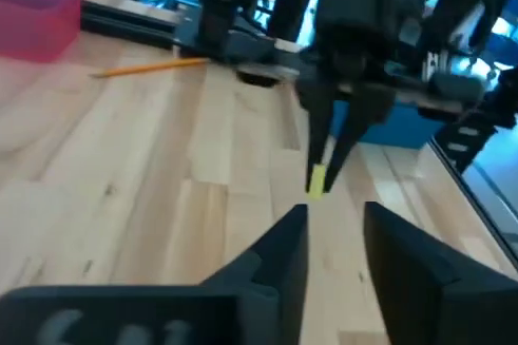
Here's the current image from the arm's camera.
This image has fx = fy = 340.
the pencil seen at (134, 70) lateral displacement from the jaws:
24 cm to the left.
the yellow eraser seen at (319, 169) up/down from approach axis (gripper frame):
3 cm down.
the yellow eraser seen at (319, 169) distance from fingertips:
13 cm.
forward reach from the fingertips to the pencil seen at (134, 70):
37 cm.
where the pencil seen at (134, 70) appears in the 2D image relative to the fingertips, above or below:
Above.
